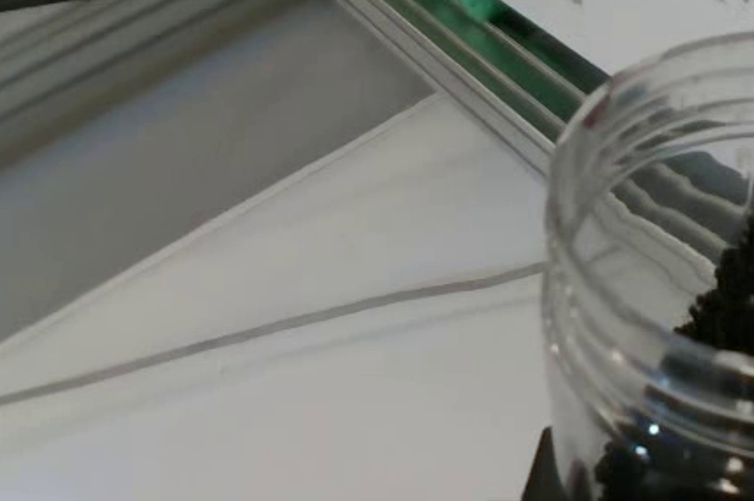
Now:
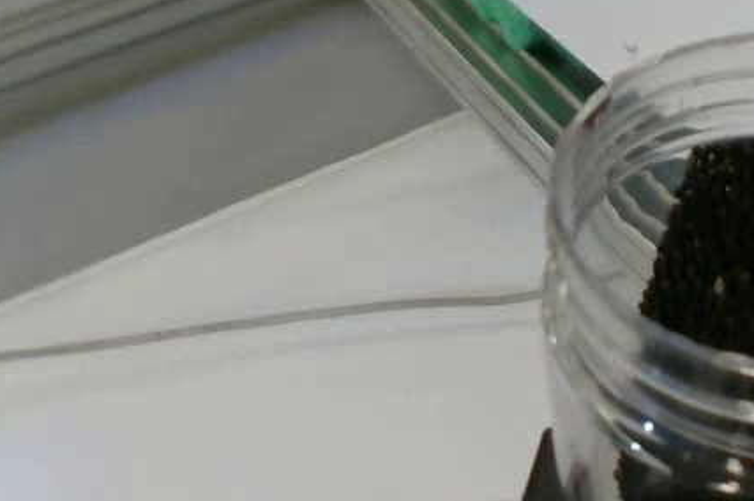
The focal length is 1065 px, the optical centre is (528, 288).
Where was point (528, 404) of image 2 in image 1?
[528, 387]
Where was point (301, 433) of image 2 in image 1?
[300, 442]
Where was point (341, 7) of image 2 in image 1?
[307, 1]
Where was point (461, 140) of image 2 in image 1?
[437, 124]
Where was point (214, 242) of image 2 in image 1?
[198, 258]
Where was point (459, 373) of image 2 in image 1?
[455, 362]
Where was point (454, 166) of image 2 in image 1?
[432, 151]
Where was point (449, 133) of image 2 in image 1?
[424, 117]
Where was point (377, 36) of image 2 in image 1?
[343, 27]
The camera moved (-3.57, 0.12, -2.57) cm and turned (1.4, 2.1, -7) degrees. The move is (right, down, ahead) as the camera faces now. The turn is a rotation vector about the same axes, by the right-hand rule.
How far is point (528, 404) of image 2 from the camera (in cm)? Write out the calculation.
Match in image 1: (528, 387)
Lens distortion: small
Without the rotation = (528, 387) rotated by (-1.4, -2.1, 7) degrees = (475, 410)
Shift in x = 475 − 528 = -53 px
Pixels from centre = 475 − 528 = -53 px
Depth = (focal length × move right − pixels from centre × move ahead) / shift = (1065 × (-3.57) − (-53) × (-2.57)) / (-53) = (-3802.05 − 136.21) / (-53) = -3938.26 / (-53) = 74.3 cm
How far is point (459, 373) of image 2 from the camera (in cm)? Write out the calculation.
Match in image 1: (455, 362)
Lens distortion: small
Without the rotation = (455, 362) rotated by (-1.4, -2.1, 7) degrees = (405, 377)
Shift in x = 405 − 459 = -54 px
Pixels from centre = 405 − 528 = -123 px
Depth = (focal length × move right − pixels from centre × move ahead) / shift = (1065 × (-3.57) − (-123) × (-2.57)) / (-54) = (-3802.05 − 316.11) / (-54) = -4118.16 / (-54) = 76.3 cm
